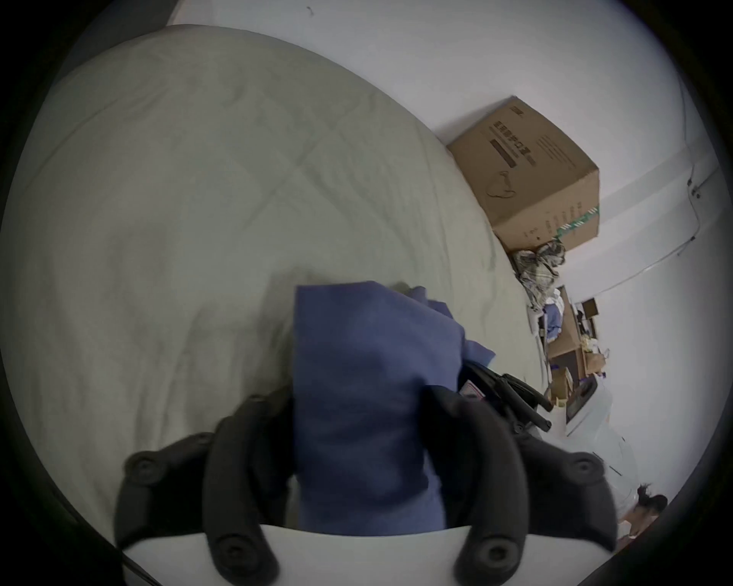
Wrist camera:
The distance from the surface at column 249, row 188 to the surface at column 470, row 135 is 1.15 m.
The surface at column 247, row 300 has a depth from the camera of 0.10 m.
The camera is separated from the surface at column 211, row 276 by 0.09 m.
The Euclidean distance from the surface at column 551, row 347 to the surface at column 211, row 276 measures 1.85 m.
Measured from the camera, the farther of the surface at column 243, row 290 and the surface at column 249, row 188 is the surface at column 249, row 188.
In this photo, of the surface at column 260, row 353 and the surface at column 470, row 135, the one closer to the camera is the surface at column 260, row 353.
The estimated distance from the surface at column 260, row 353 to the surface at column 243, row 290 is 0.03 m.
